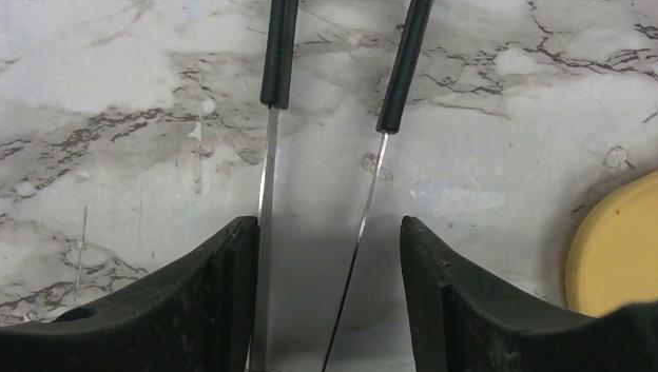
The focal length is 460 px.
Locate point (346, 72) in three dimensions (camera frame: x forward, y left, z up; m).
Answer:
(0.155, -0.006, 0.039)

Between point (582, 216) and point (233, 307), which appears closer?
point (233, 307)

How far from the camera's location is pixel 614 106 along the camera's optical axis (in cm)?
15.5

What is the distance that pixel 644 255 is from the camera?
0.502 ft

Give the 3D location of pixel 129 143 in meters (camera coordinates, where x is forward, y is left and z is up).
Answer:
(0.155, 0.067, 0.014)

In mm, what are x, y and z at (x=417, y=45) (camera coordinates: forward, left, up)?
(150, -29, 47)

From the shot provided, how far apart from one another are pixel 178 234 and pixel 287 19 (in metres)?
0.080

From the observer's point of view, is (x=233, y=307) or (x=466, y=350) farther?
(x=233, y=307)

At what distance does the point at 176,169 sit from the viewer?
0.509 ft

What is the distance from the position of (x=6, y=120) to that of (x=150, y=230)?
2.37 inches

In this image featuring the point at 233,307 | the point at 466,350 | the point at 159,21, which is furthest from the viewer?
the point at 159,21

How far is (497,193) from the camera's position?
15.6 centimetres

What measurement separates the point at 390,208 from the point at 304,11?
0.073 m

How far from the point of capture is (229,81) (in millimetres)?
155

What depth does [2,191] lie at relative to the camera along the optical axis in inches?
6.11

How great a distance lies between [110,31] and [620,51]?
0.176m

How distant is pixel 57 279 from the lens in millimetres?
156

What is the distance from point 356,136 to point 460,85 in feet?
0.130

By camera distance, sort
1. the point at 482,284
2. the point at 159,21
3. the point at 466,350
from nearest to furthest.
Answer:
1. the point at 466,350
2. the point at 482,284
3. the point at 159,21

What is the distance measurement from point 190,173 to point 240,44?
0.153 ft

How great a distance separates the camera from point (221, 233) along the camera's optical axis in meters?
0.126

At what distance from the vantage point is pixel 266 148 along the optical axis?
15.5 centimetres

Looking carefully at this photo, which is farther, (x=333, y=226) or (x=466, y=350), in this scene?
(x=333, y=226)
